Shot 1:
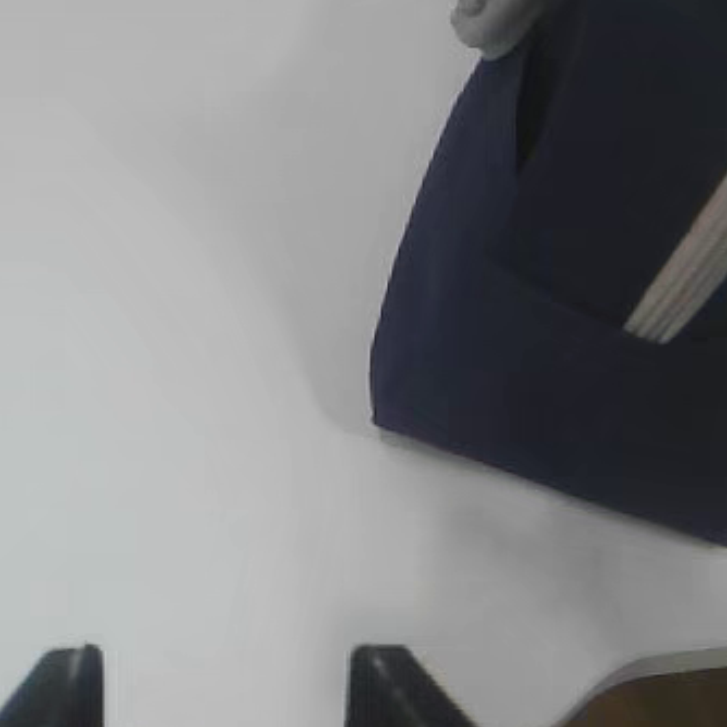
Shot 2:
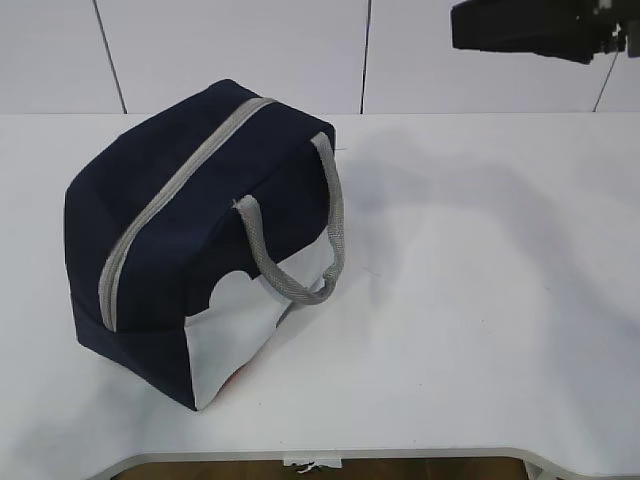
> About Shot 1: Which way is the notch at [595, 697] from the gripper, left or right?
Right
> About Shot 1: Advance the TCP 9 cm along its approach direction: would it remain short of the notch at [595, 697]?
Yes
